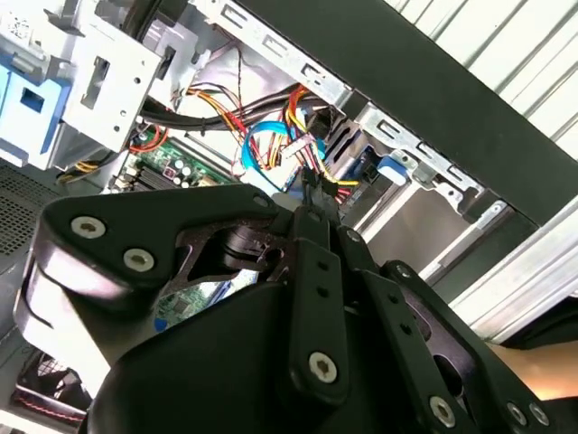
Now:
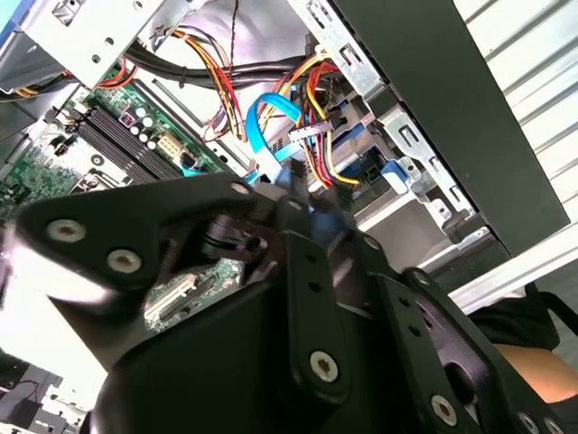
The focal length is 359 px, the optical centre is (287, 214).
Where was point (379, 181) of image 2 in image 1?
[379, 177]
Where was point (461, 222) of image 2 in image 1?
[472, 201]
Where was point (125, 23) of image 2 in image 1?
[131, 96]
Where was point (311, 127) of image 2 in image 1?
[296, 141]
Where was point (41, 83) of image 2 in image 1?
[97, 158]
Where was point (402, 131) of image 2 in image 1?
[380, 126]
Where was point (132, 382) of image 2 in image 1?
on the gripper
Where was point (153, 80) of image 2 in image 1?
[185, 135]
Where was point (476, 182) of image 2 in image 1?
[470, 157]
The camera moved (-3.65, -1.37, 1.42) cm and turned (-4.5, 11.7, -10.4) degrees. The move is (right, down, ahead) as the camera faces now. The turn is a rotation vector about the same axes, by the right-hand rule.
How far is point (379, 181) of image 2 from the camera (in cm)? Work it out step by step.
Match in image 1: (379, 177)
Lens distortion: small
With the camera's turn undone = (379, 177) rotated by (4.5, -11.7, 10.4) degrees = (312, 160)
Shift in x = 312 - 379 = -67 px
Pixels from centre = 312 - 287 = 25 px
Depth = (focal length * move right - pixels from centre * move ahead) / shift = (359 * (-3.65) - 25 * 1.42) / (-67) = (-1310.35 - 35.5) / (-67) = -1345.85 / (-67) = 20.1 cm
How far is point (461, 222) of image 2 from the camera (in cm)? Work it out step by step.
Match in image 1: (472, 201)
Lens distortion: small
With the camera's turn undone = (472, 201) rotated by (4.5, -11.7, 10.4) degrees = (389, 200)
Shift in x = 389 - 461 = -72 px
Pixels from centre = 389 - 287 = 102 px
Depth = (focal length * move right - pixels from centre * move ahead) / shift = (359 * (-3.65) - 102 * 1.42) / (-72) = (-1310.35 - 144.84) / (-72) = -1455.19 / (-72) = 20.2 cm
